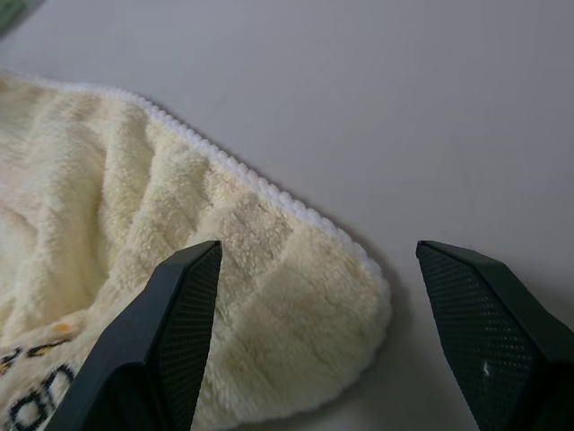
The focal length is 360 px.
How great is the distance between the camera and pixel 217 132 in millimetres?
186

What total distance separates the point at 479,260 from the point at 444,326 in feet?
0.066

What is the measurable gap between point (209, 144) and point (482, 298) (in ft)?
0.474

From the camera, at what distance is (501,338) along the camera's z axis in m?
0.065

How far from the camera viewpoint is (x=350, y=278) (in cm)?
11.8

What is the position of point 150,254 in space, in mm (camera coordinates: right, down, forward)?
(-53, 15, 140)

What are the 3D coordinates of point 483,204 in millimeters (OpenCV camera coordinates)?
(71, -4, 123)

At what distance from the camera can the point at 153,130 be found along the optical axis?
0.194m

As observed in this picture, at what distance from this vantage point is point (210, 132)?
7.42 inches

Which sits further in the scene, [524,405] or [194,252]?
[194,252]

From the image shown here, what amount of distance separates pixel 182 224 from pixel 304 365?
0.077 metres

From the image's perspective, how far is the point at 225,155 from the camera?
0.171 metres

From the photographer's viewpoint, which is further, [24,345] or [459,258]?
[24,345]

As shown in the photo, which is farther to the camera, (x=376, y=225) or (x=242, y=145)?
(x=242, y=145)

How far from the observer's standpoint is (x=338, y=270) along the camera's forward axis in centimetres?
12.0

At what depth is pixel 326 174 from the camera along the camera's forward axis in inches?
5.79

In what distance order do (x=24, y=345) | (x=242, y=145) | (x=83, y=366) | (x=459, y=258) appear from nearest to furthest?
(x=83, y=366), (x=459, y=258), (x=24, y=345), (x=242, y=145)

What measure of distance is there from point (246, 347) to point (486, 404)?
67 millimetres

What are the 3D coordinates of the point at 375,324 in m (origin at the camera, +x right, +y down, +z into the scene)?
(0.029, 0.033, 0.108)

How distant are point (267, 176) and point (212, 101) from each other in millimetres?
75

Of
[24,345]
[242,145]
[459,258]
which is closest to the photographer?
[459,258]

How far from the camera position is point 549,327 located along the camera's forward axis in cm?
6.1
